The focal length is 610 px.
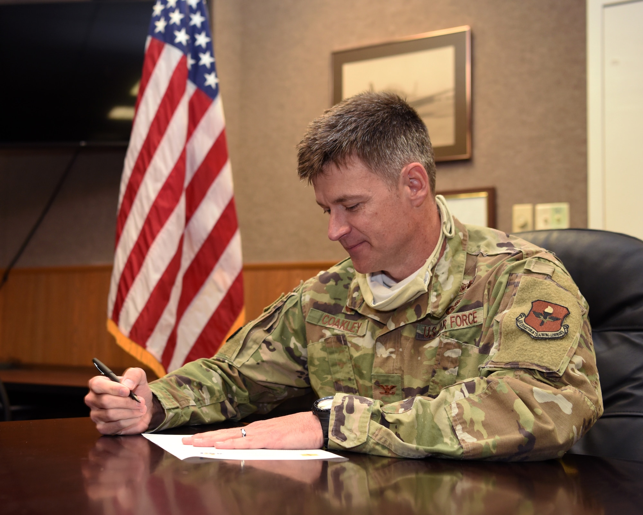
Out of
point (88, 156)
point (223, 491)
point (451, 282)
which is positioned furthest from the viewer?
point (88, 156)

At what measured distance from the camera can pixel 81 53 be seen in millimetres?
2896

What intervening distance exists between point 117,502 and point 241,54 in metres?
3.09

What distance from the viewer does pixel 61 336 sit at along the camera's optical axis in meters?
3.27

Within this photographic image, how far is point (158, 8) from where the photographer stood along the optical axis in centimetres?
253

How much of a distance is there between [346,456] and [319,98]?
2537 millimetres

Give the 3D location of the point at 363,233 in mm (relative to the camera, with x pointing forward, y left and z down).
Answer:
(1338, -91, -53)

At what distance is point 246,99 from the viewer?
3.39 metres

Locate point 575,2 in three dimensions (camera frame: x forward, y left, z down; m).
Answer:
(2.63, -1.08, -1.09)

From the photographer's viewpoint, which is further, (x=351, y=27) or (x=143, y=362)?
(x=351, y=27)

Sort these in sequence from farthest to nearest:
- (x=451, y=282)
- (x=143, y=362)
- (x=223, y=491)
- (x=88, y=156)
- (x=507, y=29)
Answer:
(x=88, y=156) > (x=507, y=29) > (x=143, y=362) > (x=451, y=282) > (x=223, y=491)

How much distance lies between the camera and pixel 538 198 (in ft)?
8.75

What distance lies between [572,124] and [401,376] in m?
1.80

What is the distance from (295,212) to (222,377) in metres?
1.92

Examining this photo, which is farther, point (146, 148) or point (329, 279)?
point (146, 148)

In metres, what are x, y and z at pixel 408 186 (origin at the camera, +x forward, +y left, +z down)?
(1.35, -0.19, -0.16)

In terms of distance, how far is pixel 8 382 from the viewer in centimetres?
266

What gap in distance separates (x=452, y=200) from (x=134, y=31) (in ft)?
5.52

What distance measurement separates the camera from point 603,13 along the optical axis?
8.23 ft

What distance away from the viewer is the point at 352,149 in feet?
4.25

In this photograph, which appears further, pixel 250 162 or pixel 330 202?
pixel 250 162

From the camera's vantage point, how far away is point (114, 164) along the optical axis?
327 centimetres

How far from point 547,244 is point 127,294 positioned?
63.0 inches
